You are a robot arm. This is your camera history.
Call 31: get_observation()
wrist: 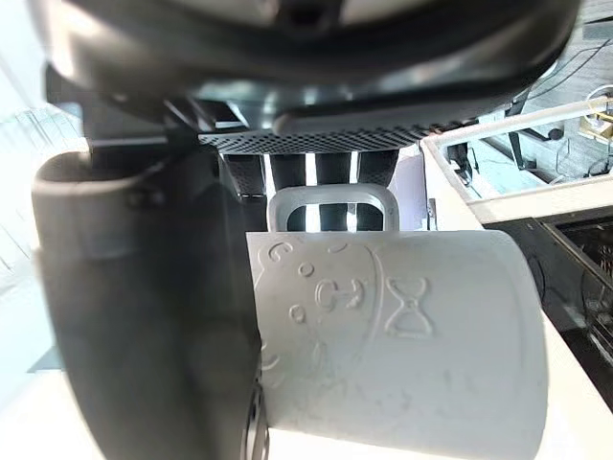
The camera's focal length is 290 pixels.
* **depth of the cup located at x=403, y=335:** 6 centimeters
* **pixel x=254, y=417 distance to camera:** 6 centimeters
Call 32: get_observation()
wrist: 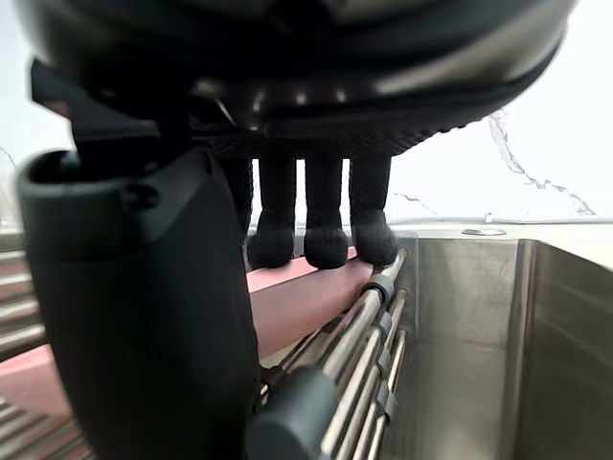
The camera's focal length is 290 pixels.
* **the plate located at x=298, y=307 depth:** 11 centimeters
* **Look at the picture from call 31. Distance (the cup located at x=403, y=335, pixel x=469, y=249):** 3 centimeters
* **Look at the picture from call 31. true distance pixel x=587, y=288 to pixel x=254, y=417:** 52 centimeters
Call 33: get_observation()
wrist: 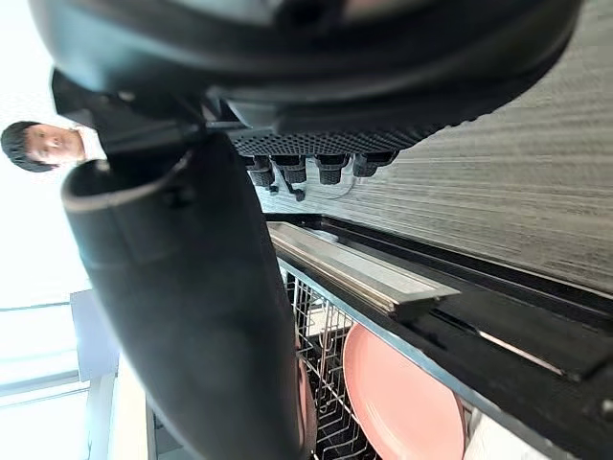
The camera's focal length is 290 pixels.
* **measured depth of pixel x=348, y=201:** 118 centimeters
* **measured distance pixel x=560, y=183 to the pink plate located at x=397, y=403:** 53 centimeters
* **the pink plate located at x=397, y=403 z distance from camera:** 38 centimeters
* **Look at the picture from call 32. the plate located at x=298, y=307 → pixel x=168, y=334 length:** 6 centimeters
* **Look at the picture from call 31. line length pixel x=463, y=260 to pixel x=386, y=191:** 5 centimeters
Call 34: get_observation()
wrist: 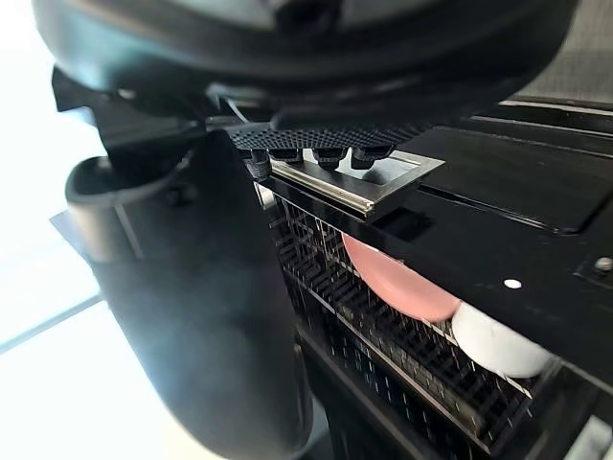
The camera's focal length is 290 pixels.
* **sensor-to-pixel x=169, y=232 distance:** 6 centimeters
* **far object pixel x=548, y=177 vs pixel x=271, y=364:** pixel x=548, y=177
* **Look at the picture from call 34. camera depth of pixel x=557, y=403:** 24 centimeters
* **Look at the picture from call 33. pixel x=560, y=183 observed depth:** 56 centimeters
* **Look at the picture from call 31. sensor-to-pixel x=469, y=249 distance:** 7 centimeters
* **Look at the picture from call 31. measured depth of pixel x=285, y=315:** 7 centimeters
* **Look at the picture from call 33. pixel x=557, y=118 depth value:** 56 centimeters
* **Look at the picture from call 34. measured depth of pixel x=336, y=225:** 15 centimeters
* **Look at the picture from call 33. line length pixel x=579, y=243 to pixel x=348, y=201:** 74 centimeters
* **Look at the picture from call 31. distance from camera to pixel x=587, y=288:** 40 centimeters
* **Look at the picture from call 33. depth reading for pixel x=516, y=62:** 5 centimeters
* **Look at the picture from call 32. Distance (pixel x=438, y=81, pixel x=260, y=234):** 10 centimeters
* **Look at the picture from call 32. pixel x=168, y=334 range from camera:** 5 centimeters
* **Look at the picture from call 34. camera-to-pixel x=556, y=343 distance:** 8 centimeters
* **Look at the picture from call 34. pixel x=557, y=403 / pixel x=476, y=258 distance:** 23 centimeters
